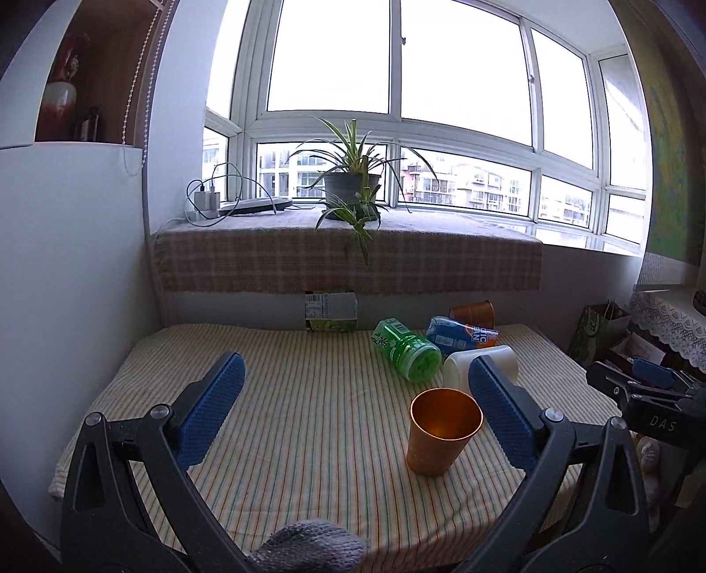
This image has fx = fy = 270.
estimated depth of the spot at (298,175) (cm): 123.7
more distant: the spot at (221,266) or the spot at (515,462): spot at (221,266)
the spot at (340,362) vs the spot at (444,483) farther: spot at (340,362)
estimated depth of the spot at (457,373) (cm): 32.5
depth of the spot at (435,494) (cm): 20.3
